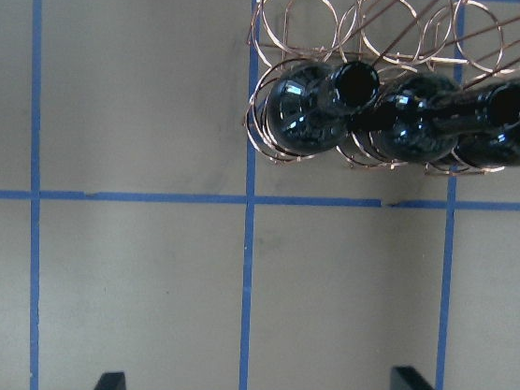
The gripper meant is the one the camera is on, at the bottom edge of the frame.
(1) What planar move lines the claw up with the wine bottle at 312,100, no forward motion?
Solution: Right: 0.054 m and up: 0.131 m
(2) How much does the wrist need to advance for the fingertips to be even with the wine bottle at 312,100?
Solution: 0.172 m
